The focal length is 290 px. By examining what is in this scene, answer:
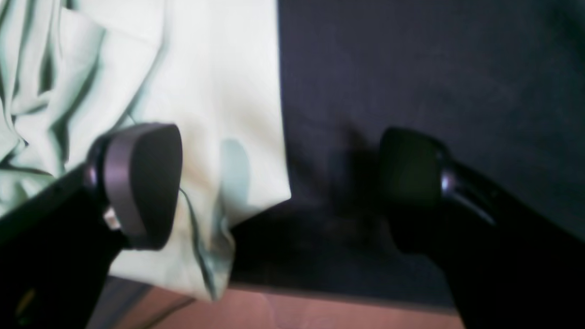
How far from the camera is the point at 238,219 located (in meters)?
0.198

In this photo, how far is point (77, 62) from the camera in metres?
0.152

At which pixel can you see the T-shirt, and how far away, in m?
(111, 72), 0.169 m

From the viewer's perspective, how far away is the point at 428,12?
5.99 inches

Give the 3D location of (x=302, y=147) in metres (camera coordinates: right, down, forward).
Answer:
(0.006, -0.010, 0.178)

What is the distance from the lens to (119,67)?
17.5 centimetres

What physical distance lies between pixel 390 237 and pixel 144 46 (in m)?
0.189

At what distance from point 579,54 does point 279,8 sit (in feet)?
0.493

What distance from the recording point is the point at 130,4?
0.549 feet

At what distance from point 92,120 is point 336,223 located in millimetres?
154

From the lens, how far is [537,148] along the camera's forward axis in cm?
16.0

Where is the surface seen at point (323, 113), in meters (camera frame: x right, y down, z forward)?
(0.017, -0.029, 0.171)

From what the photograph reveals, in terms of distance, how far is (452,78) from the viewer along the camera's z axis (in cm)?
15.8

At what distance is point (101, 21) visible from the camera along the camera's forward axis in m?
0.172

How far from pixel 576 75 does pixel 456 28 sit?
6.3cm
